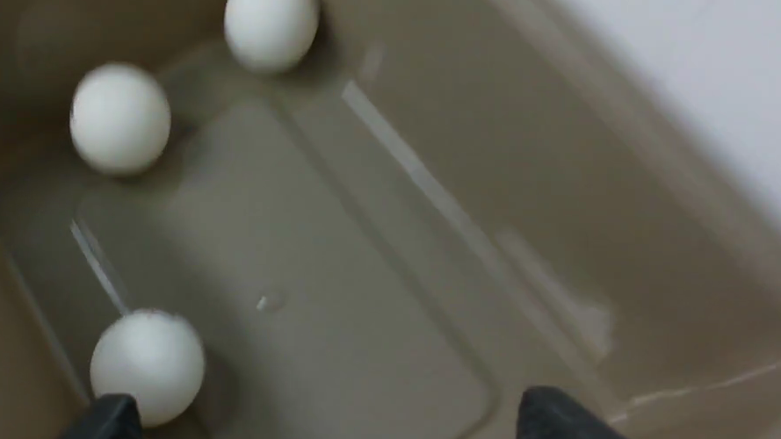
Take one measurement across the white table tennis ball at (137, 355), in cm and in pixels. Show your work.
Real size: about 3.9 cm
Edges: (104, 333), (196, 393)
Apparent size = sqrt((196 - 104)^2 + (393 - 333)^2) = 110 px
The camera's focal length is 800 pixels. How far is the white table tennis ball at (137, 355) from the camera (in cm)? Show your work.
Distance from the camera = focal length * real size / apparent size = 800 * 3.9 / 110 = 28.4 cm
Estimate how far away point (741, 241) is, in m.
0.224
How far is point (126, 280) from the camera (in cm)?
32.5
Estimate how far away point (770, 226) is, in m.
0.223
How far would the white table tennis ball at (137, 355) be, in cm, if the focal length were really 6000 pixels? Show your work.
Distance from the camera = focal length * real size / apparent size = 6000 * 3.9 / 110 = 212.7 cm
